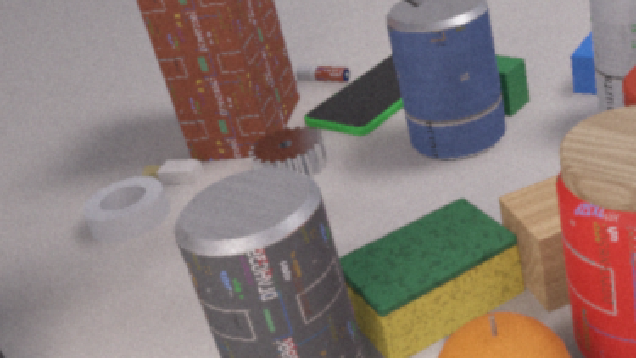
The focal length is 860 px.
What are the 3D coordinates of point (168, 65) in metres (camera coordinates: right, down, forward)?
(-0.109, -0.086, 0.679)

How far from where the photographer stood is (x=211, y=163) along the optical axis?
2.352 feet

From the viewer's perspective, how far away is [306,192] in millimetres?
400

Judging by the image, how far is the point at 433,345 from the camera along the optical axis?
47.3 cm

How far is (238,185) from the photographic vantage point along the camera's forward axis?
1.378 ft

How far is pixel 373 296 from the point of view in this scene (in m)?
0.457

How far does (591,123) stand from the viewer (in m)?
0.401

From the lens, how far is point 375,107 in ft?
2.353

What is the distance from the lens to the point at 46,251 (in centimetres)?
65.9

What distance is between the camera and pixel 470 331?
1.267 feet
